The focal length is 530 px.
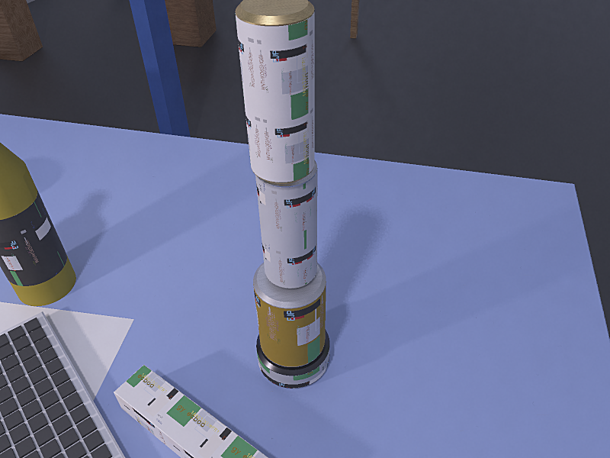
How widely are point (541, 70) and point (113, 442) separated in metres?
2.596

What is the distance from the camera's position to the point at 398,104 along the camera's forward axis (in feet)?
7.616

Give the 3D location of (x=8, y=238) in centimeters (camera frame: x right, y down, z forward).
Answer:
(-34.5, 1.1, 61.2)

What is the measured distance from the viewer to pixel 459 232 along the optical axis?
787 mm

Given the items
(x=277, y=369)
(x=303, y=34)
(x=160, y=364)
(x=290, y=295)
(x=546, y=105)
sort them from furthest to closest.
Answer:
(x=546, y=105)
(x=160, y=364)
(x=277, y=369)
(x=290, y=295)
(x=303, y=34)

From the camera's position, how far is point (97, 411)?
0.568 meters

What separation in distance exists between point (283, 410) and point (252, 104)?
35.2 cm

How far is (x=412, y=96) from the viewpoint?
7.774 ft

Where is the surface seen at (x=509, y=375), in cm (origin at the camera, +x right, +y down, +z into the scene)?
(23.7, 16.9, 60.9)

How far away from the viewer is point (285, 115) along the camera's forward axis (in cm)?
37.8

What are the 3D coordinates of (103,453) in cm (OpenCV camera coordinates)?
(-20.3, 22.6, 53.0)

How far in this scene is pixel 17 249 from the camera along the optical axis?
62.6 centimetres

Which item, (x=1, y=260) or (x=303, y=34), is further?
(x=1, y=260)

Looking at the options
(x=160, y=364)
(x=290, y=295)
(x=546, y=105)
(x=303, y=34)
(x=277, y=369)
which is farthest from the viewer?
(x=546, y=105)

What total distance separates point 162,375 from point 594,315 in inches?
21.28

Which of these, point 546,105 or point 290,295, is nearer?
point 290,295

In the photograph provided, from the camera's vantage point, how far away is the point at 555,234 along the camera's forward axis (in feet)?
2.561

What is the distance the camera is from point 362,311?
0.680m

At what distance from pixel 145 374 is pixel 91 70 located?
240.4 centimetres

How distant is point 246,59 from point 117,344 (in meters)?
0.431

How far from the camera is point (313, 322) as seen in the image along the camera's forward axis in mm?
535

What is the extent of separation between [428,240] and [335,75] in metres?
1.906
